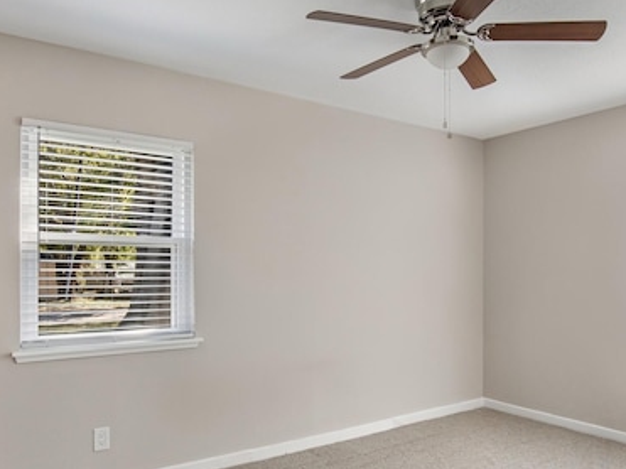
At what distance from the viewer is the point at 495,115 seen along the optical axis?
13.9 feet

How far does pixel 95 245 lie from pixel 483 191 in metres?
3.39

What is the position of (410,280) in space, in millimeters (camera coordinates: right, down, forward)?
(812, 387, 4487)

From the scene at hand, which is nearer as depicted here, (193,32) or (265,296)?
(193,32)

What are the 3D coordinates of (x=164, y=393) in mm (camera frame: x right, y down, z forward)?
(-879, 951, 3251)

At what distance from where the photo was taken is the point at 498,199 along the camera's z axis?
16.0 feet

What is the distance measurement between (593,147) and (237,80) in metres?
2.70

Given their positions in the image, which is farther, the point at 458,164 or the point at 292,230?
the point at 458,164

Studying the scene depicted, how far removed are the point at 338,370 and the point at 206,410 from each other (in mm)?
1064

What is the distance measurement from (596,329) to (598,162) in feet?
4.16

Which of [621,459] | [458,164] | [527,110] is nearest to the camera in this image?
[621,459]

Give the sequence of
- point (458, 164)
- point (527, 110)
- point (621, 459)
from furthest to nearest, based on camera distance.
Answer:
point (458, 164), point (527, 110), point (621, 459)

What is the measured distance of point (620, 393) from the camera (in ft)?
12.8

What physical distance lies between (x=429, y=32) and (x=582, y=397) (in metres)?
3.17

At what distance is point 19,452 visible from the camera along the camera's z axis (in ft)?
9.22

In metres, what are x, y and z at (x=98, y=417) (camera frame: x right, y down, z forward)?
(-1.18, 1.02, 3.04)

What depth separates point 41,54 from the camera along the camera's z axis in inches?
118

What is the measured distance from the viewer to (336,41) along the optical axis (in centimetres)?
294

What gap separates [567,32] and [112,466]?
3.11 meters

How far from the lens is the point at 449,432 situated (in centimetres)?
411

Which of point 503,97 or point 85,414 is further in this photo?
point 503,97

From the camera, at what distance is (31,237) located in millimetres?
2900

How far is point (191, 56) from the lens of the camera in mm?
3189
